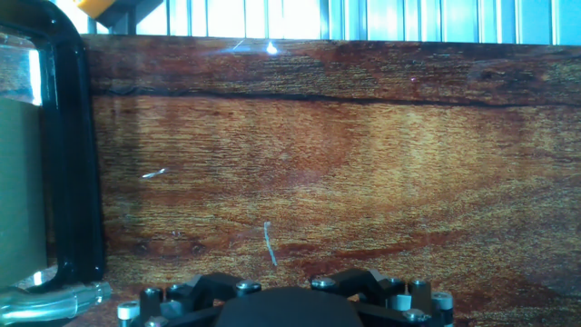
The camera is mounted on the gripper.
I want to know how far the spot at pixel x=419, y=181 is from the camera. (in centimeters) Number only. 42.9
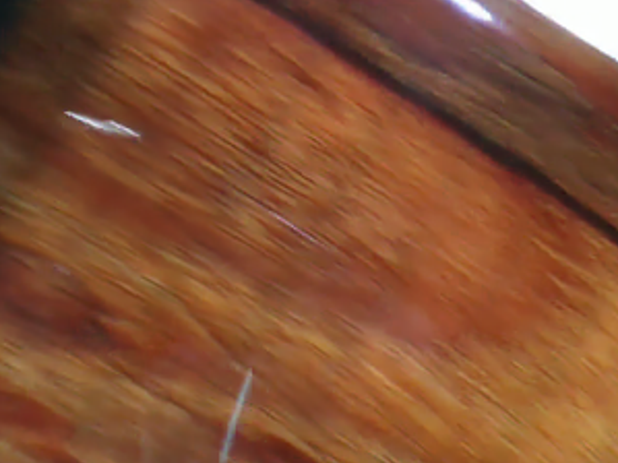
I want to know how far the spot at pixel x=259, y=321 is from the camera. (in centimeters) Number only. 40.0
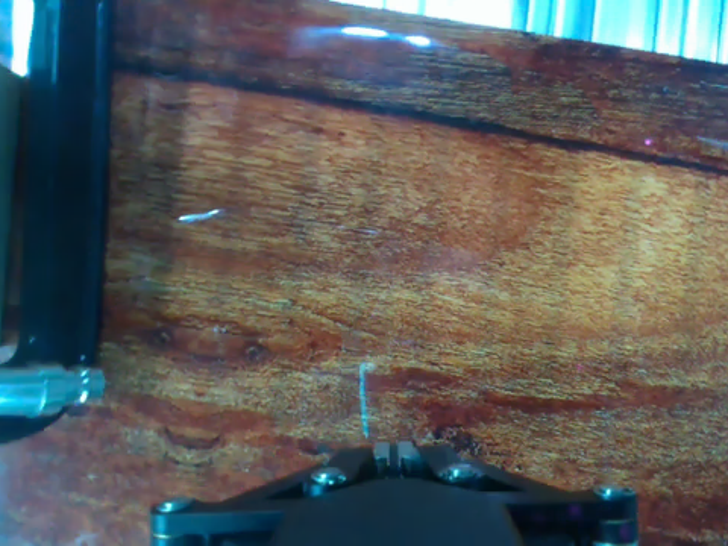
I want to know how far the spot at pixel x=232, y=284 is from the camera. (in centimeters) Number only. 42.2
